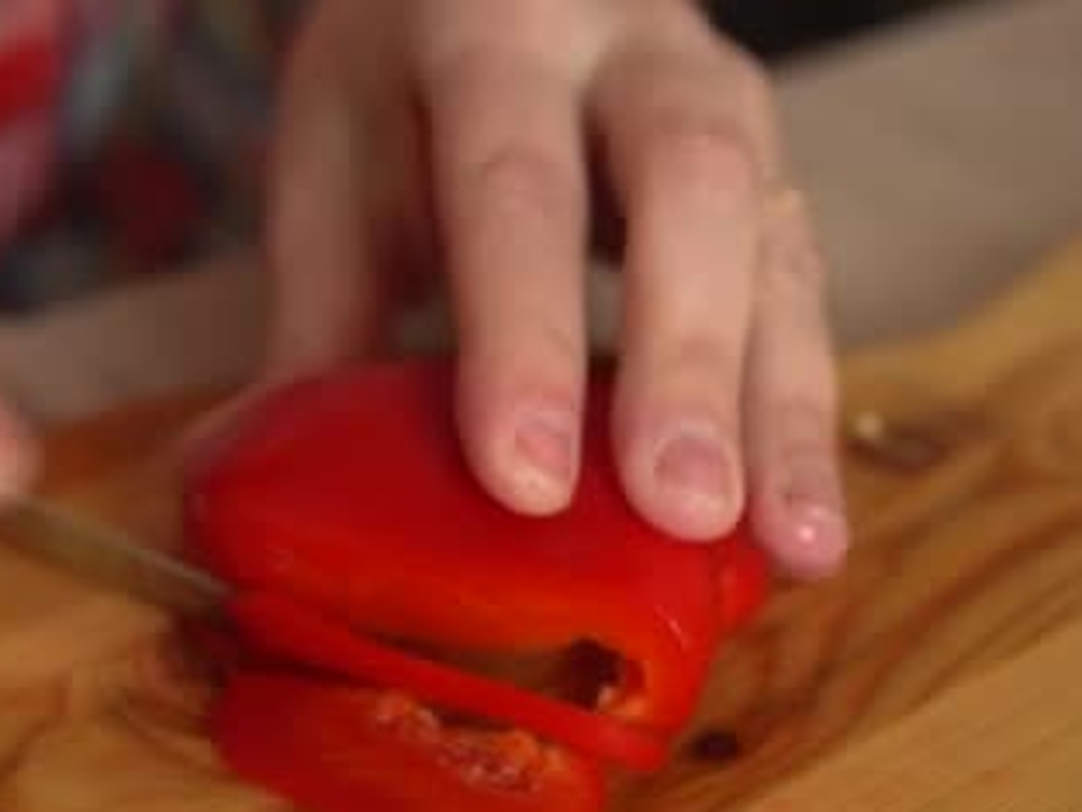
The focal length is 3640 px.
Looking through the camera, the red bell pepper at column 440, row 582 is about 590 millimeters away.
